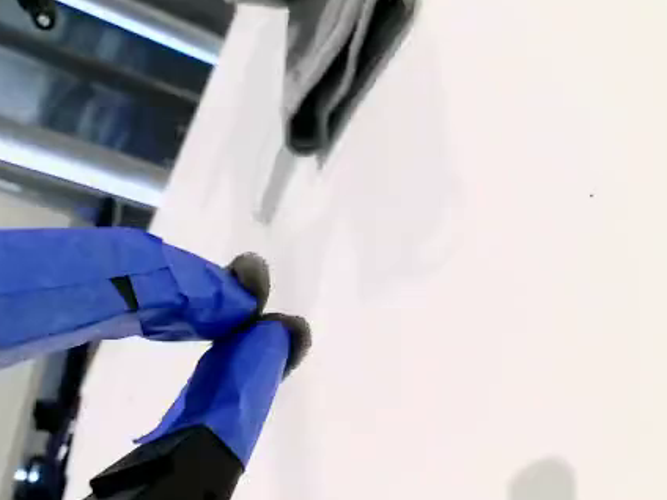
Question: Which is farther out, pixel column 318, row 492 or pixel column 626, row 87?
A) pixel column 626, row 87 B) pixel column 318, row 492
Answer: B)

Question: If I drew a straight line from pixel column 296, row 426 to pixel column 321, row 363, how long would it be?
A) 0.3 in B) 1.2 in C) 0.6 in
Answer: B)

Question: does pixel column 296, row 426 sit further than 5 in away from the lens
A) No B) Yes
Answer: B)

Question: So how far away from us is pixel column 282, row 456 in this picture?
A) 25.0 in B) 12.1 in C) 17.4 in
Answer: B)

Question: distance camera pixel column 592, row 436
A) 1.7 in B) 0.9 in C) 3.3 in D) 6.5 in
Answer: D)

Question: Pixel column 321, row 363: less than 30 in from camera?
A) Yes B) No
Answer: A)

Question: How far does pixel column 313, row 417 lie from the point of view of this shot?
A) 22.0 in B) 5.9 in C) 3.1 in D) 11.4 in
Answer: D)

